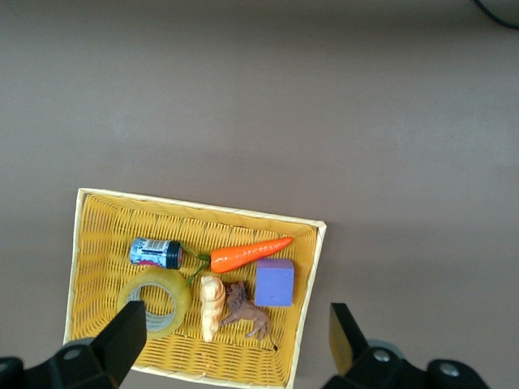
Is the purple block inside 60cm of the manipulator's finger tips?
yep
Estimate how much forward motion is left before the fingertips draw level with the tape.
34.6cm
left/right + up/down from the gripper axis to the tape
15.6cm left and 20.3cm down
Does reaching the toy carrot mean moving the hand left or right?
left
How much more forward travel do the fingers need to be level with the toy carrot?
34.7cm
